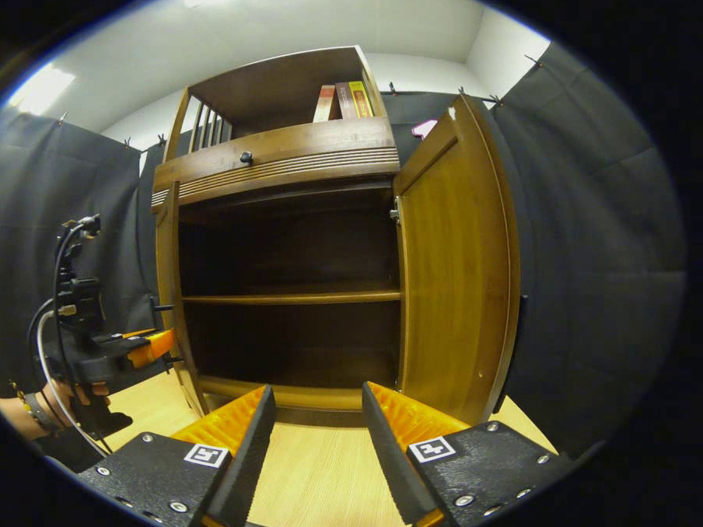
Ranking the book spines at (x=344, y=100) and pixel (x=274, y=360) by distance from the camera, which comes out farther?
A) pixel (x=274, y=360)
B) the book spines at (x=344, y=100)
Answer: A) pixel (x=274, y=360)
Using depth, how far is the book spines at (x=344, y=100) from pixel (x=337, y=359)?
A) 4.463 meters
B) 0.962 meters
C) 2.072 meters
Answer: B) 0.962 meters
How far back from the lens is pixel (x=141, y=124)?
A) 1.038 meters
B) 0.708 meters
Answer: A) 1.038 meters
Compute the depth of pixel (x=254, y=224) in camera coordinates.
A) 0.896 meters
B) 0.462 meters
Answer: A) 0.896 meters
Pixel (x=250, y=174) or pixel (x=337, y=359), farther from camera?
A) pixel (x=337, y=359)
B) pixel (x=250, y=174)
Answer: A) pixel (x=337, y=359)
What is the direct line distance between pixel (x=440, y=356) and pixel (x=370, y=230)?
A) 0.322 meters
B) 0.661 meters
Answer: B) 0.661 meters
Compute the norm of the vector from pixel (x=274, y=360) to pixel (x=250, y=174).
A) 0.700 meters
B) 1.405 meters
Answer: A) 0.700 meters
